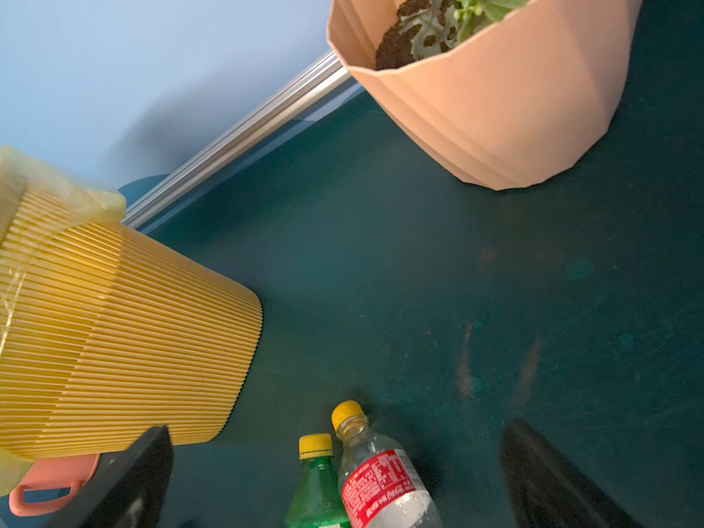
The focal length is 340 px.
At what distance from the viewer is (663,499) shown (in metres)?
0.223

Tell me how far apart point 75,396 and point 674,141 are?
0.518 metres

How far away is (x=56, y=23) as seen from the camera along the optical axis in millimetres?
384

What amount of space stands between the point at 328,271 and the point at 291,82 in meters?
0.243

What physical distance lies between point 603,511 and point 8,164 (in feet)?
1.300

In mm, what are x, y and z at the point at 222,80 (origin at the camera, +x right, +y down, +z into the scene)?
(-188, -250, 474)

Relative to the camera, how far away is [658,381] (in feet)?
0.785

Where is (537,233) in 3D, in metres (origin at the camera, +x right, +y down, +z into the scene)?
(0.156, -0.025, 0.307)

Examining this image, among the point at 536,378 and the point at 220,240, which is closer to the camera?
the point at 536,378

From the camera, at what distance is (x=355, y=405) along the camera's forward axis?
1.079 feet

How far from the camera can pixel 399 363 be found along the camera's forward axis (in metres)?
0.339

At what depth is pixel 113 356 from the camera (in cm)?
30.7

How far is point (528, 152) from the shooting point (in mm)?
265

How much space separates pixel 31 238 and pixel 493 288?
37.8 cm

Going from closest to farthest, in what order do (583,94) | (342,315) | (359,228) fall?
(583,94)
(342,315)
(359,228)

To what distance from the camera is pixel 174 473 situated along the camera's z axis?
1.529 feet

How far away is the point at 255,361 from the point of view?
44.7cm

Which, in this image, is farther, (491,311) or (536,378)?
(491,311)

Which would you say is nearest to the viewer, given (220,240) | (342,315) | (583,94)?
(583,94)

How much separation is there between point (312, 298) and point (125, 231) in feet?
0.707

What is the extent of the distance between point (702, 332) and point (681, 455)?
2.78 inches

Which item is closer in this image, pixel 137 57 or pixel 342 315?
pixel 342 315

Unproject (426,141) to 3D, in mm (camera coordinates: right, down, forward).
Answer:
(57, -91, 273)
